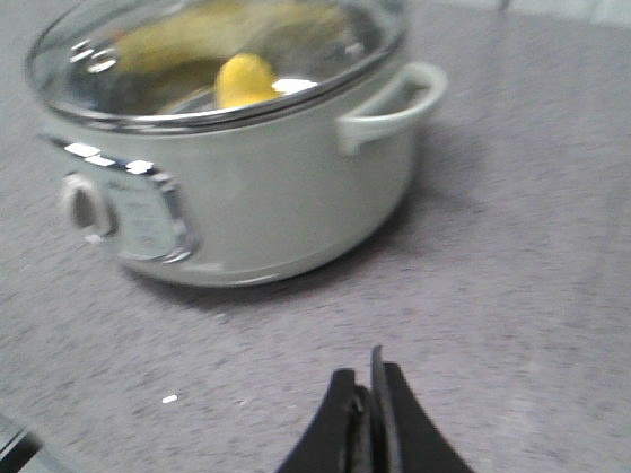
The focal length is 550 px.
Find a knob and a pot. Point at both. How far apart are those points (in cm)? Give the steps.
Knob: at (84, 203), depth ≈ 32.0 cm
Pot: at (231, 138), depth ≈ 28.8 cm
Difference in the image plane ≈ 9.6 cm
Depth difference = 32.0 − 28.8 = 3.2 cm
Straight-line distance = √(difference in the image plane² + depth difference²) = √(9.6² + 3.2²) = 10.1 cm
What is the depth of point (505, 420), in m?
0.30
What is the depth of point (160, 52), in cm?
44.4
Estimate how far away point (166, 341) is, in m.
0.36
